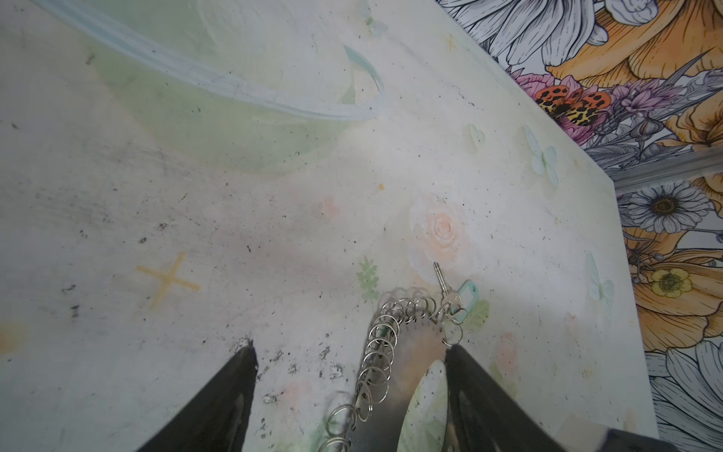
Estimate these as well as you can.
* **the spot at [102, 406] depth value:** 12.6 cm
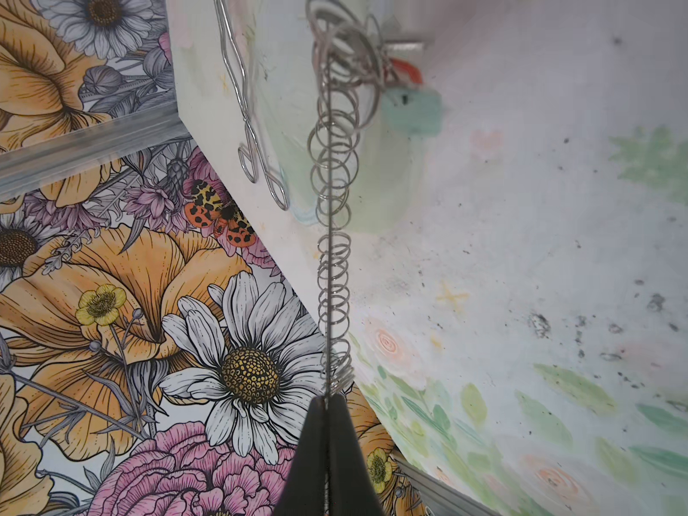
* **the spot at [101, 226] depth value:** 45.2 cm
